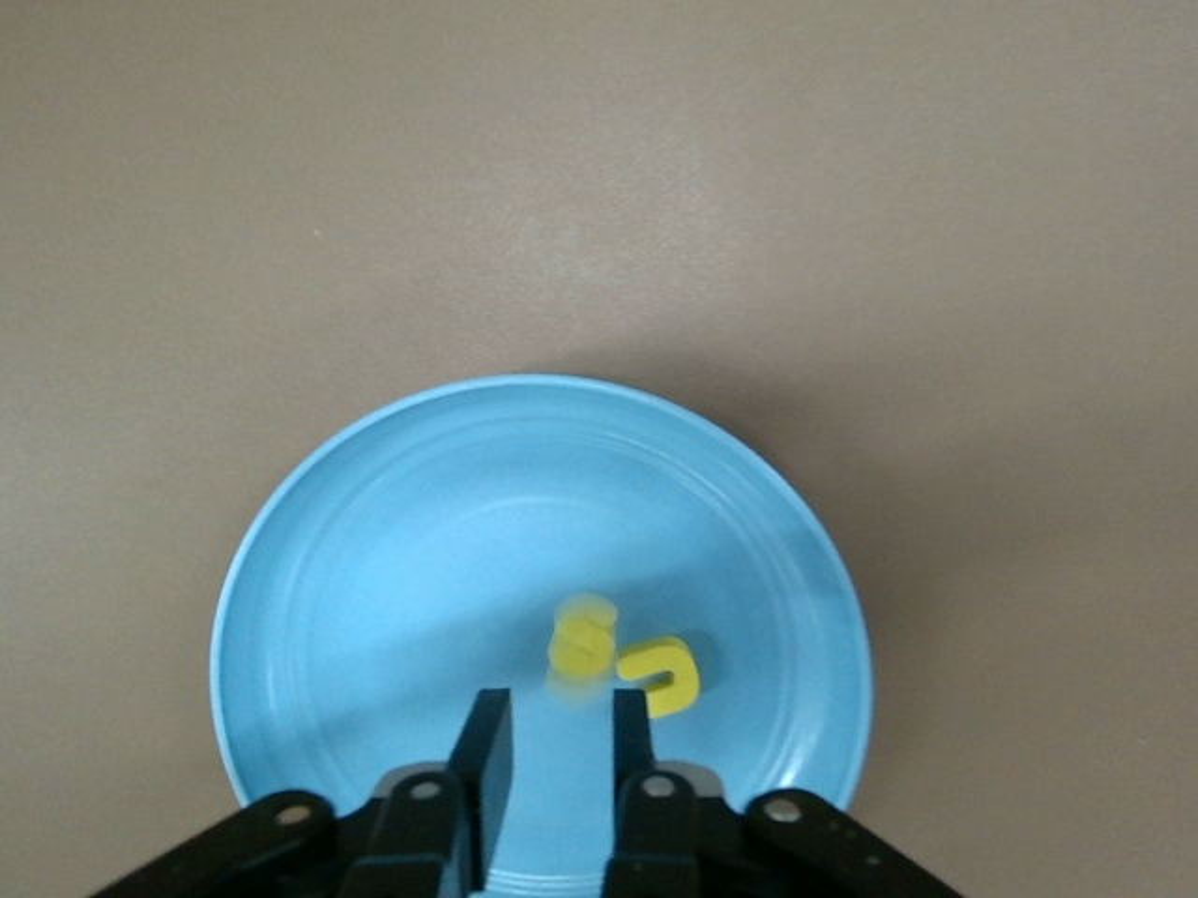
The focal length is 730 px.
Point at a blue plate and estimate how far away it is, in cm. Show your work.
Pixel: (405, 569)
Endpoints: (214, 636), (865, 636)
Span in pixels = 865 - 214 = 651 px
True span ≈ 19.1 cm
Depth = focal length * true span / span in pixels = 730 * 19.1 / 651 = 21.4 cm
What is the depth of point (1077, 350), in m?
0.219
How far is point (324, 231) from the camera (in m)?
0.220
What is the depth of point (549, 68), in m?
0.211
